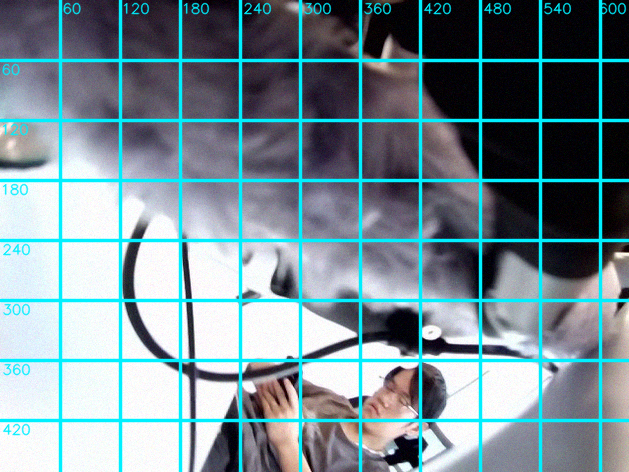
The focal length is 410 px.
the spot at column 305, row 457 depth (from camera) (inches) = 34.2
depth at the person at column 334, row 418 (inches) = 40.2
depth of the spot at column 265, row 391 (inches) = 33.0
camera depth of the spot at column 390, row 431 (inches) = 39.7
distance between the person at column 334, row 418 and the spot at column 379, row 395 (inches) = 5.3
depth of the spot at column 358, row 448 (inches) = 37.9
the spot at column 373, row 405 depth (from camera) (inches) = 40.7
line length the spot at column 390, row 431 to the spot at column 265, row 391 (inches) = 16.1
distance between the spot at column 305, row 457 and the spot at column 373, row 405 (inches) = 10.1
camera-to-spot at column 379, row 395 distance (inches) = 41.4
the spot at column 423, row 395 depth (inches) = 39.8
